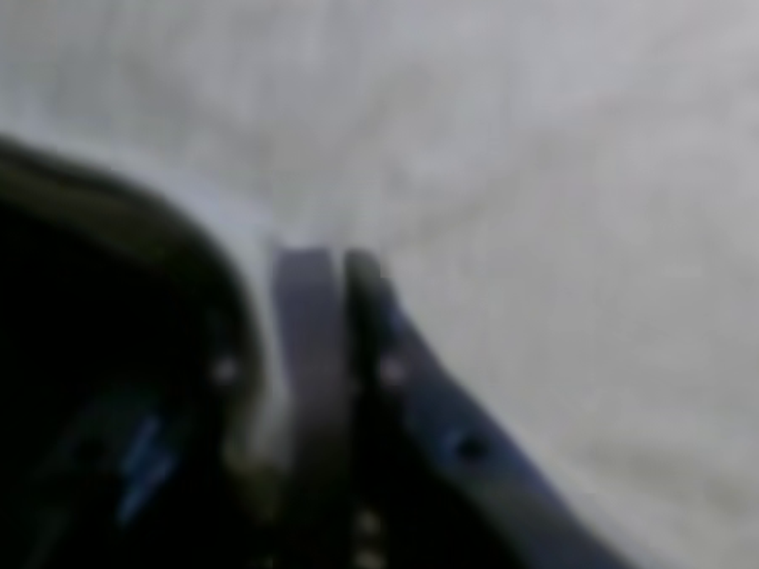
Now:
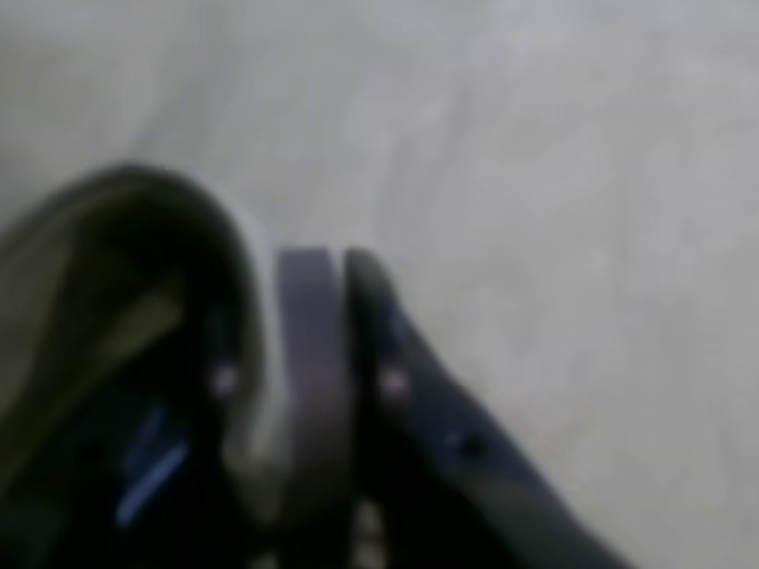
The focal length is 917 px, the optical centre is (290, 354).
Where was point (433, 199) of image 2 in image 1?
[364, 32]
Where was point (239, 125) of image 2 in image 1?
out of view
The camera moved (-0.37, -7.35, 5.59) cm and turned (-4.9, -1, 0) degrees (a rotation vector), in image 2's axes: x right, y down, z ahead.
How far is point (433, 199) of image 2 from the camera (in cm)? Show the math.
Match in image 1: (364, 32)
Lens distortion: small
Without the rotation = (364, 32) rotated by (4.9, 1, 0) degrees = (383, -60)
Parallax in y = -60 - 199 = -259 px
Pixels from centre = -60 - 354 = -414 px
Depth = (focal length * move down - pixels from centre * move ahead) / parallax = (917 * (-7.35) - (-414) * 5.59) / (-259) = (-6739.95 - (-2314.26)) / (-259) = -4425.69 / (-259) = 17.1 cm
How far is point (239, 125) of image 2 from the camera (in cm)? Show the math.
Match in image 1: out of view, so can't triangulate
Depth by eye: about 15.8 cm
